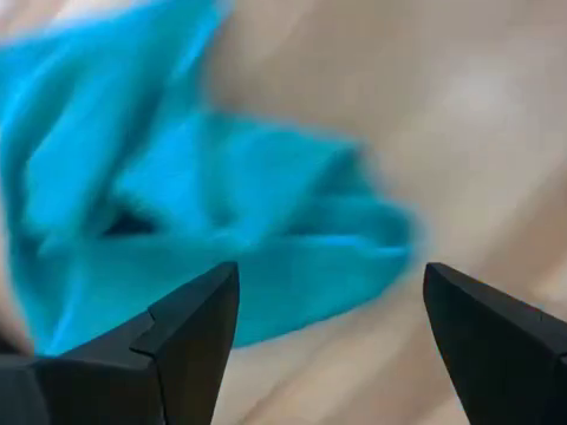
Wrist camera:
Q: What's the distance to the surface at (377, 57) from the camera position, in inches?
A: About 7.6 inches.
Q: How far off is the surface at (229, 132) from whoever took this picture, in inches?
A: About 7.8 inches.
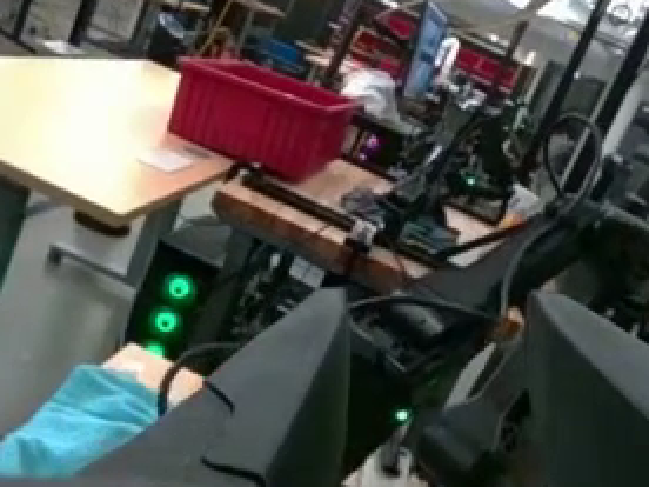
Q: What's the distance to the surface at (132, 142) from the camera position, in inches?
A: About 77.4 inches.
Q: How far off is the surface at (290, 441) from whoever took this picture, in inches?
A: About 2.6 inches.
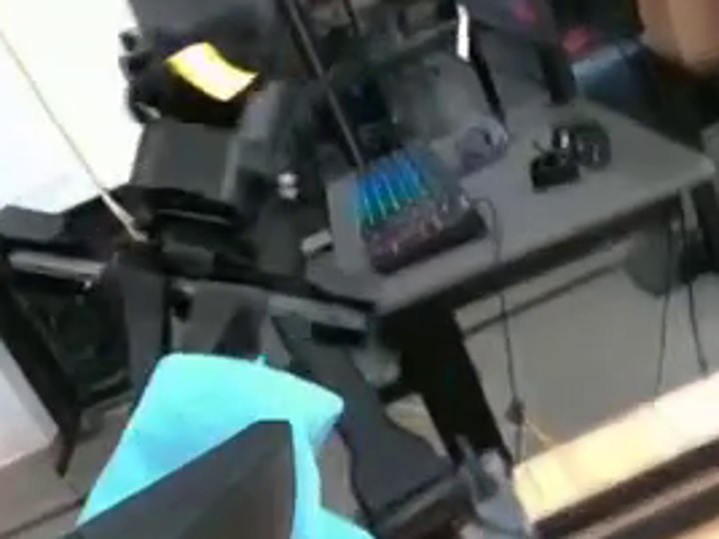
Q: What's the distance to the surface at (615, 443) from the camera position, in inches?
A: About 31.9 inches.
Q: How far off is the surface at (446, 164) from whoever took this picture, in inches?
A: About 51.9 inches.
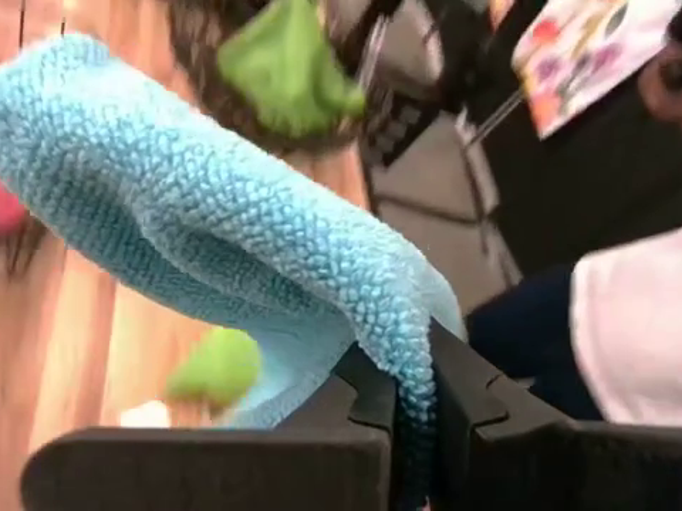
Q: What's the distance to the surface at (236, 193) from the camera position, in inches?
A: About 3.3 inches.
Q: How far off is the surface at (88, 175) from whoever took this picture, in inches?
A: About 3.5 inches.
